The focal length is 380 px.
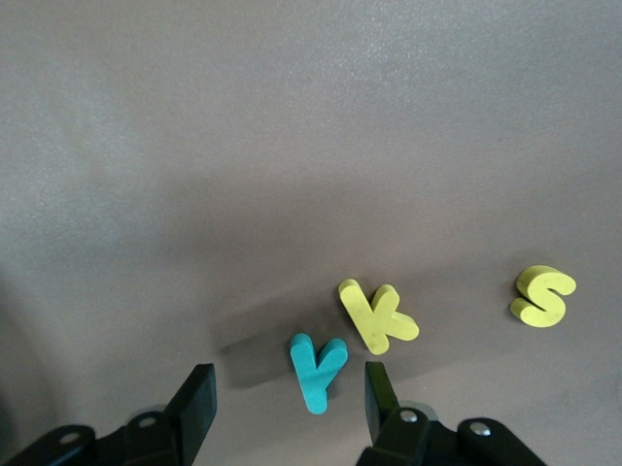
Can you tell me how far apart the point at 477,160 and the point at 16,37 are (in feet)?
0.548

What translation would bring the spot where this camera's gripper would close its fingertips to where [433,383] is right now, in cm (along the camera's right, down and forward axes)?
(6.4, 0.3, 0.2)

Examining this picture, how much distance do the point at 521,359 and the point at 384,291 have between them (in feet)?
0.242

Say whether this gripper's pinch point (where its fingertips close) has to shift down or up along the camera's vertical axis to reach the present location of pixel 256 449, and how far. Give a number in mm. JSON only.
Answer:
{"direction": "down", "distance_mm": 35}

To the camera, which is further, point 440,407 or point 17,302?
point 440,407

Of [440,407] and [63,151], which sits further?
[440,407]

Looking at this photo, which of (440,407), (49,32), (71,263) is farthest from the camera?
(440,407)

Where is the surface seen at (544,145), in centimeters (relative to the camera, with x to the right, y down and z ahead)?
(8.8, -3.5, 14.2)

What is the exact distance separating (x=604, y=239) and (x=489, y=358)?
68 mm

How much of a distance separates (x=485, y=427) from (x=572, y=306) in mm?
89

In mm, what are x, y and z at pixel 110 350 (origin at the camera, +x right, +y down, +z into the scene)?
(-85, 47, 156)

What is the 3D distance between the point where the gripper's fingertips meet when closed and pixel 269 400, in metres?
0.013

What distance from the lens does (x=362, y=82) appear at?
0.438 ft

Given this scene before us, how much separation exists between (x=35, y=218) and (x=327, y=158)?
0.112 metres

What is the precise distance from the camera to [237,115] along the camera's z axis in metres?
0.135

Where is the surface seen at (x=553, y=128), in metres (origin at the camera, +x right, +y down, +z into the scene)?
(0.090, -0.041, 0.140)

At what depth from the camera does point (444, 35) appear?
0.430ft

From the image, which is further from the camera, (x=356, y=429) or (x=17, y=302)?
(x=356, y=429)

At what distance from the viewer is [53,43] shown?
0.126 metres

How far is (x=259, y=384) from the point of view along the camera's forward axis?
0.163 metres

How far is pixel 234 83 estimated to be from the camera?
132 mm

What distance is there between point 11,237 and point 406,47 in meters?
0.163

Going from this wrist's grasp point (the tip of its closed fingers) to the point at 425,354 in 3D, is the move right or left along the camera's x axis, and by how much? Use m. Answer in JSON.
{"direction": "right", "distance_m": 0.058}

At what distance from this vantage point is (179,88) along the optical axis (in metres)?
0.132

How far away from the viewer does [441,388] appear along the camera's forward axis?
168 mm

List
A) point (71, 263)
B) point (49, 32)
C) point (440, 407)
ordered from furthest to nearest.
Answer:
1. point (440, 407)
2. point (71, 263)
3. point (49, 32)

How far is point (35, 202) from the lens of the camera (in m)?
0.139
